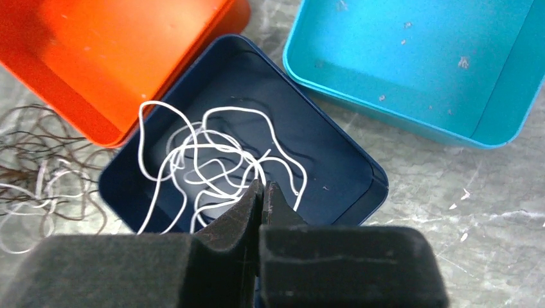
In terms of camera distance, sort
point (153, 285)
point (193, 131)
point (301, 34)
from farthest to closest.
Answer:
point (193, 131) → point (301, 34) → point (153, 285)

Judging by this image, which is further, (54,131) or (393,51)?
(54,131)

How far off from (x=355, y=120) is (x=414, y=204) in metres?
0.10

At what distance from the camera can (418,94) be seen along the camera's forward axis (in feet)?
0.84

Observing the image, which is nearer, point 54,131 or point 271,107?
point 271,107

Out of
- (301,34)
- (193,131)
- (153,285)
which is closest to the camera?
(153,285)

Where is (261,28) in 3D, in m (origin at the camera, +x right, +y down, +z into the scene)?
(-0.015, -0.120, 0.269)

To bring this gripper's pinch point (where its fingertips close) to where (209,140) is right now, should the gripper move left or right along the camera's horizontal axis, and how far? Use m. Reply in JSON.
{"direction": "left", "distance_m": 0.061}

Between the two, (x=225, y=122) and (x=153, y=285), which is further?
(x=225, y=122)

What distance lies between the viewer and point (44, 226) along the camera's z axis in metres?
0.31

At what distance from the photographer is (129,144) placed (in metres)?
0.24

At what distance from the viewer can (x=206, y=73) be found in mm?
250

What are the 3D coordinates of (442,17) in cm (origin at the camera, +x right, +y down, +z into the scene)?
(14.9, -12.3, 24.9)

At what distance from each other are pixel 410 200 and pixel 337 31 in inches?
6.92

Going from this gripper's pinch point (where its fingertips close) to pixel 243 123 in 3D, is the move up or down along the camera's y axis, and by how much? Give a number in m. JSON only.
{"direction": "up", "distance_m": 0.047}

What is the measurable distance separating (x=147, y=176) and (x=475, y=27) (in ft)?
1.11

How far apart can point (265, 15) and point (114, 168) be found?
0.651 feet

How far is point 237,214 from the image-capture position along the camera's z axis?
93 millimetres

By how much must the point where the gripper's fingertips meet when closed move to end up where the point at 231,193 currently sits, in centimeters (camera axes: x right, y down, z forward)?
(-4.1, 2.2, 13.1)

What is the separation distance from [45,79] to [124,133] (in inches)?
4.52

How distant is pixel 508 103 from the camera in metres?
0.22

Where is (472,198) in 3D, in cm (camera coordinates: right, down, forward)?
(18.5, 4.4, 26.2)

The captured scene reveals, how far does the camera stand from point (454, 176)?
0.26 meters

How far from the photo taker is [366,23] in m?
0.26

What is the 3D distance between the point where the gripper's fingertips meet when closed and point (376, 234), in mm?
118

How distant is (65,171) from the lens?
301 millimetres

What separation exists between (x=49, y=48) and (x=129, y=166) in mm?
158
